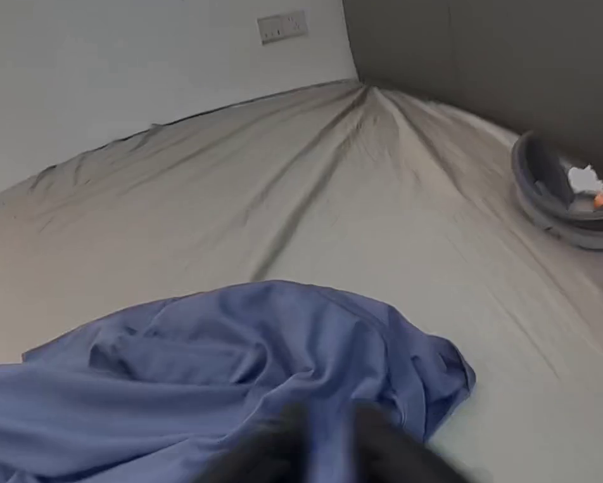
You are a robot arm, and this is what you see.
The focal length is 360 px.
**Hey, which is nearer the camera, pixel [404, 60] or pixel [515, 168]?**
pixel [515, 168]

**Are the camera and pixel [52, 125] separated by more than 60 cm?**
yes

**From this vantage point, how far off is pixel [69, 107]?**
~115.6 cm

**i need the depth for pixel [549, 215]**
~32.5 cm

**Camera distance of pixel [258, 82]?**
~127.7 cm

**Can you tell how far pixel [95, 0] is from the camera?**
~98.3 cm

